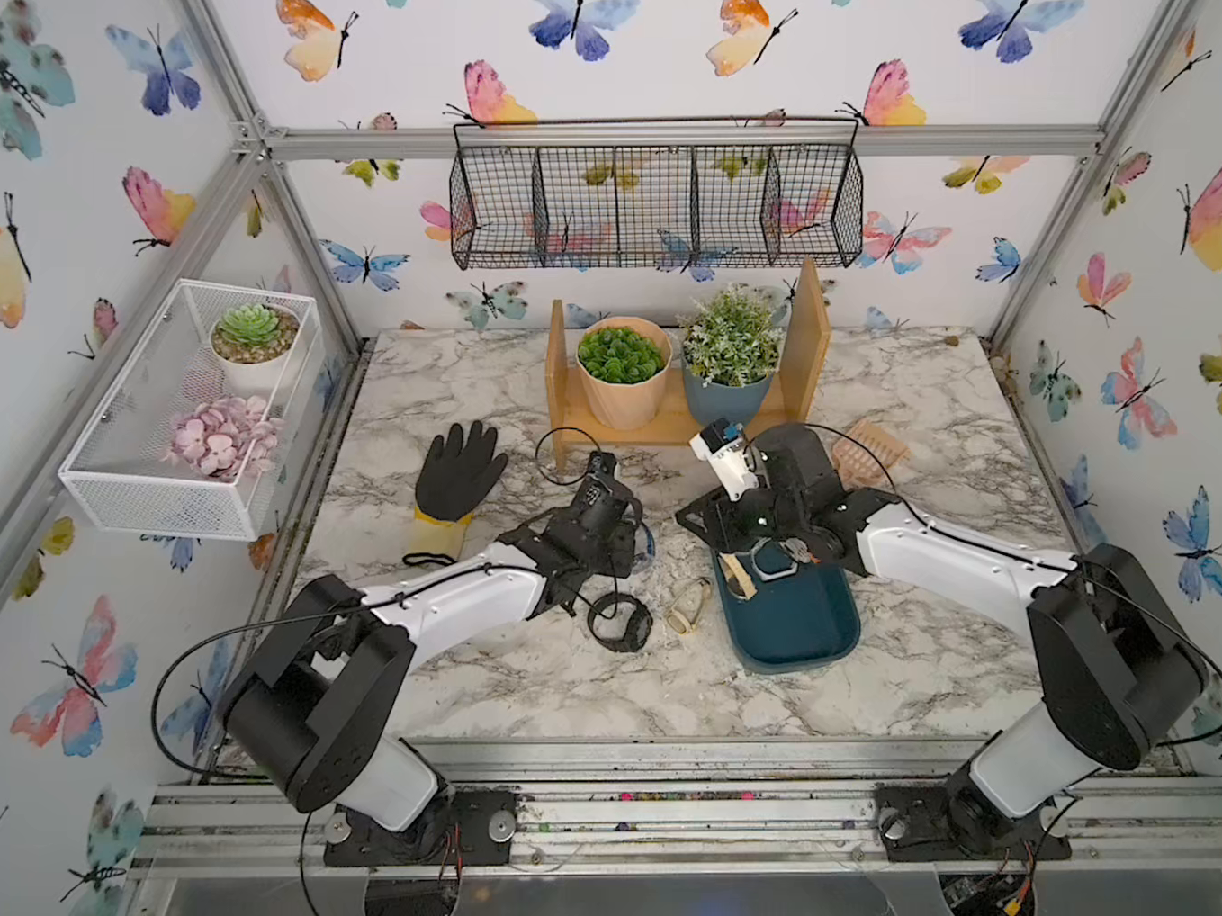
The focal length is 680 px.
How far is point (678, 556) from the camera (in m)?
0.969
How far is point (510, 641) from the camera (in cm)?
89.0
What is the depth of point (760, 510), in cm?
75.7
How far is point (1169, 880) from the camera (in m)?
0.742
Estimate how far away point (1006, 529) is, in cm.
99.1
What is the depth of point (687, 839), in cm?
74.9
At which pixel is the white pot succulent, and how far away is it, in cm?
(251, 345), 72.8 cm
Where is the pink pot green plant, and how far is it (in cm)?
(624, 363), 93.0 cm
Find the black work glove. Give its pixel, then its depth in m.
(456, 466), 1.036 m
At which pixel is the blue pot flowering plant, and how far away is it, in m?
(731, 343), 0.902 m
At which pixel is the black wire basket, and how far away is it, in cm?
(794, 193), 99.6 cm
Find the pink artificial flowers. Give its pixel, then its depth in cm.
(229, 435), 63.9 cm
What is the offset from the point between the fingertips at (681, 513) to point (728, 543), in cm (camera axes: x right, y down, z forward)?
4.7, 1.9, -9.9
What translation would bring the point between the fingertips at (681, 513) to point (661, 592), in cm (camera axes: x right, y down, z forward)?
-2.4, 11.8, 6.2
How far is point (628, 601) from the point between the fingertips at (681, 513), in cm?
14.6
